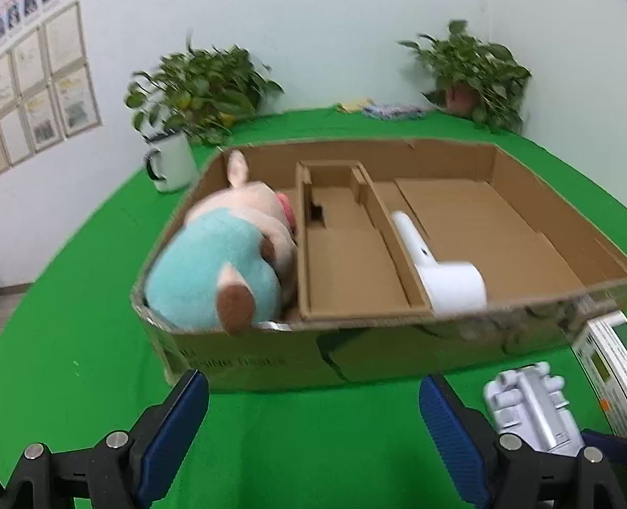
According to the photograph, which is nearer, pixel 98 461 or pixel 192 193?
pixel 98 461

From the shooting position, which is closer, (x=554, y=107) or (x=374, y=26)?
(x=554, y=107)

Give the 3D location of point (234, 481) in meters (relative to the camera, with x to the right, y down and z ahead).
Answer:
(-0.053, 0.148, 0.167)

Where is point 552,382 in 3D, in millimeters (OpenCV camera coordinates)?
(189, 94, 183)

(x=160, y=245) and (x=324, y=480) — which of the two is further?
(x=160, y=245)

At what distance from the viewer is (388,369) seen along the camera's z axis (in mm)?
212

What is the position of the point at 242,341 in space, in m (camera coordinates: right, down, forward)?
(-0.044, 0.053, 0.186)

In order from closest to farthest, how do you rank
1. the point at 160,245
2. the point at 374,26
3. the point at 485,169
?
the point at 160,245
the point at 485,169
the point at 374,26

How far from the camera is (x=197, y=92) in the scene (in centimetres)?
89.8

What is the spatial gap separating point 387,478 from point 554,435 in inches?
4.82

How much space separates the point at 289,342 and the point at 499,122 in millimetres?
1047

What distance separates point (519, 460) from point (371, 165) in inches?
18.79

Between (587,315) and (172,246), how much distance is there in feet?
1.132

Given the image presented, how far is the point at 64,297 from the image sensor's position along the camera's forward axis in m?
0.343

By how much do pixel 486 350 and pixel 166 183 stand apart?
59.2cm

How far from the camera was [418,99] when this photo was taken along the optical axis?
45.76 inches

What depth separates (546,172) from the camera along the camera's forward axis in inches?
24.02

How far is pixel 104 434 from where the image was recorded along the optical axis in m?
0.190

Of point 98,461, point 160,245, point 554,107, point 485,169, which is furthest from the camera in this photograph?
point 554,107

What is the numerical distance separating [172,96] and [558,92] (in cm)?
123.1

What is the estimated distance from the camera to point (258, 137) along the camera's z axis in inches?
34.30

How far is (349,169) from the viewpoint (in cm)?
40.6

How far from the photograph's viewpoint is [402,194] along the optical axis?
0.471 m
